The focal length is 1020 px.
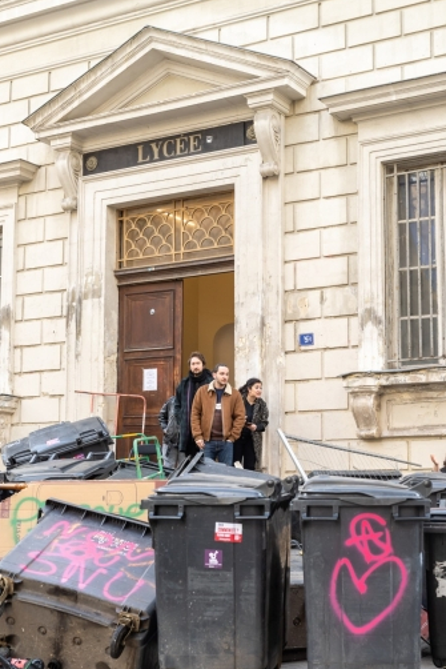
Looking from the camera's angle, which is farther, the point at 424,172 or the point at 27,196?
the point at 27,196

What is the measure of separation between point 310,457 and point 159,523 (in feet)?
18.9

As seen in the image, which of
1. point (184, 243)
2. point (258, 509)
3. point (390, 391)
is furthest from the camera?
point (184, 243)

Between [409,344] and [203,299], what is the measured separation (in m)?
6.99

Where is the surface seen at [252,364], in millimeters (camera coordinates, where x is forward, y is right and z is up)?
(11762, 339, -346)

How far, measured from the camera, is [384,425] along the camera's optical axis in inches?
431

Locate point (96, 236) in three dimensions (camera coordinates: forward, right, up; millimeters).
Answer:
(13323, -1652, 1278)

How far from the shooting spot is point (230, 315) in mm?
17980

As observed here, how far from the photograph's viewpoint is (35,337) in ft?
44.8

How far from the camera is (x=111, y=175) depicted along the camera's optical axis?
13.3m

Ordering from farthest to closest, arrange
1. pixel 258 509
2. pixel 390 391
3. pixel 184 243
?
pixel 184 243
pixel 390 391
pixel 258 509

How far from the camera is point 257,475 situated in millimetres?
6464

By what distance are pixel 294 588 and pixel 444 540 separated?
1.17m

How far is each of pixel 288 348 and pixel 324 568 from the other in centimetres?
623

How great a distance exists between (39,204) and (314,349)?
15.4 feet

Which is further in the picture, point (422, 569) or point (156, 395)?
point (156, 395)

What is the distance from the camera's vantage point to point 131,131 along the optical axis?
1312cm

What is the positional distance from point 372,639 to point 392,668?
18 cm

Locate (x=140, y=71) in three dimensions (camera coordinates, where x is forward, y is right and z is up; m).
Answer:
(12.95, -1.04, 3.33)

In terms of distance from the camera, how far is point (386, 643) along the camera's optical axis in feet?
17.9

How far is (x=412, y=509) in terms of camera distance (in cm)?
555

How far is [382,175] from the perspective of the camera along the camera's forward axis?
1141 centimetres

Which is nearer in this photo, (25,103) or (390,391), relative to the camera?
(390,391)
